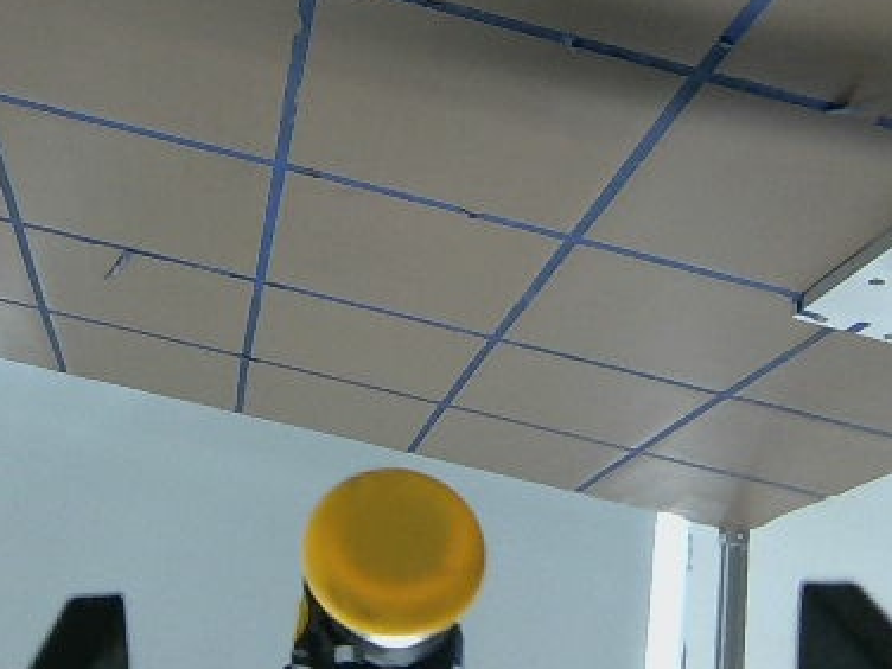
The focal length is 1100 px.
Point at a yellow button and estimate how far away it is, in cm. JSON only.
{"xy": [394, 549], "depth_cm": 29.1}
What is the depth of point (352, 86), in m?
0.743
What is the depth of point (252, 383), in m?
1.367
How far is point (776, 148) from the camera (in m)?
0.715
